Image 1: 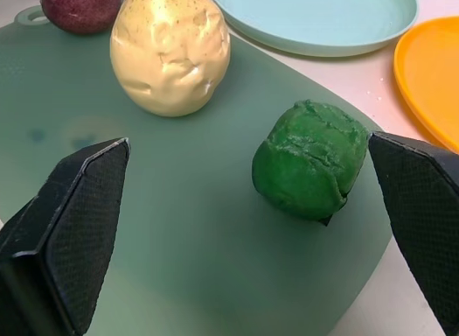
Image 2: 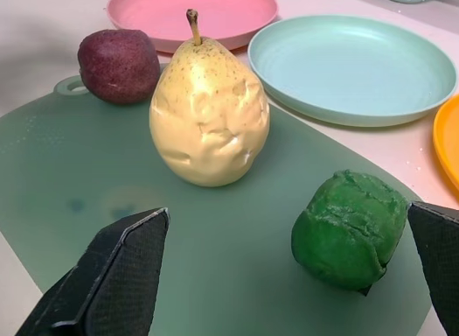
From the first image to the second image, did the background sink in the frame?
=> Yes.
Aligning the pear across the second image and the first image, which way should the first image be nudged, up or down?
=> Down.
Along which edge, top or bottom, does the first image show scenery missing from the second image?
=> Bottom.
